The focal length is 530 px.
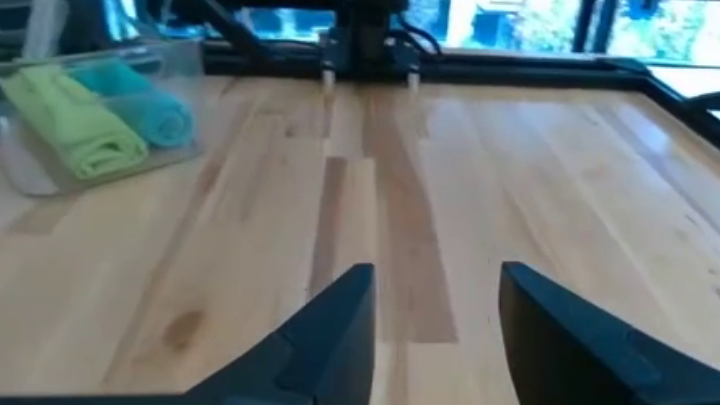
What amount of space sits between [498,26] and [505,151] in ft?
10.788

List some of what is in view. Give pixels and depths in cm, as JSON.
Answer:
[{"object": "rolled teal towel", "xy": [144, 108], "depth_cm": 46.0}]

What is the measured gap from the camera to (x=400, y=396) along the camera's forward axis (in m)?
0.262

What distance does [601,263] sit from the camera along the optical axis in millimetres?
357

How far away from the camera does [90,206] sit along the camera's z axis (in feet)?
1.333

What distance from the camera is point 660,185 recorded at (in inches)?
18.07

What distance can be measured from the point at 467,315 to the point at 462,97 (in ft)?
1.283

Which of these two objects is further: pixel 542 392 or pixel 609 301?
pixel 609 301

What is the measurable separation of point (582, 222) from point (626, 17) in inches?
143.72

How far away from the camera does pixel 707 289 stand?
334 millimetres

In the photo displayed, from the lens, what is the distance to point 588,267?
35.3 centimetres

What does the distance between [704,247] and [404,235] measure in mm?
224

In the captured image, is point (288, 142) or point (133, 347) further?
point (288, 142)

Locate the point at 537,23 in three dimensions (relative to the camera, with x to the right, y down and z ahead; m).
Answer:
(1.185, -1.191, 3.435)

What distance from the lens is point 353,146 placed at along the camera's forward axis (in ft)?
1.682

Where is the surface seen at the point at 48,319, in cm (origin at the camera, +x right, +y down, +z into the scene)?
(-17.2, 6.4, 30.4)

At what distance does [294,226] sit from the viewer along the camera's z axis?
0.391 m

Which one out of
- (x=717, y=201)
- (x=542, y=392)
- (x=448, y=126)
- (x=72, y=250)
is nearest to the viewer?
(x=542, y=392)
